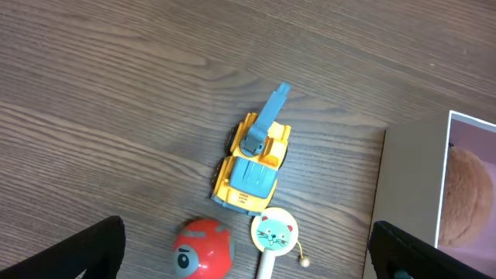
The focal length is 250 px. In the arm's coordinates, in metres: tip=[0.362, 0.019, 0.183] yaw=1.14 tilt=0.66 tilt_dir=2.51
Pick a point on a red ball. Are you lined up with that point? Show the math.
Red ball: pixel (204, 244)
Spot straight below the gripper: (223, 204)
Error right in the picture: about -0.018 m
Error up in the picture: about -0.033 m
Picture right, in the arm's axes = (cos(yaw), sin(yaw)) = (cos(1.14), sin(1.14)) = (0.418, 0.909)
Picture up, in the arm's axes = (-sin(yaw), cos(yaw)) = (-0.909, 0.418)
Move = error right * picture right + error up * picture up = -0.018 * (0.418, 0.909) + (-0.033) * (-0.909, 0.418) = (0.022, -0.030) m
Target = tip + move = (0.362, 0.019) + (0.022, -0.030) = (0.384, -0.011) m
Distance to move = sqrt(0.022^2 + (-0.030)^2) = 0.037 m
Lined up (within 0.02 m)? 0.037 >= 0.02, so no
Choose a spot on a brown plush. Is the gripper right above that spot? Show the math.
Brown plush: pixel (467, 205)
Spot straight below the gripper: (223, 204)
Error right in the picture: about 0.229 m
Error up in the picture: about 0.001 m
Picture right, in the arm's axes = (cos(yaw), sin(yaw)) = (cos(1.14), sin(1.14)) = (0.418, 0.909)
Picture up, in the arm's axes = (-sin(yaw), cos(yaw)) = (-0.909, 0.418)
Move = error right * picture right + error up * picture up = 0.229 * (0.418, 0.909) + 0.001 * (-0.909, 0.418) = (0.095, 0.209) m
Target = tip + move = (0.362, 0.019) + (0.095, 0.209) = (0.457, 0.228) m
Distance to move = sqrt(0.095^2 + 0.209^2) = 0.230 m
Lined up (within 0.02 m)? 0.230 >= 0.02, so no
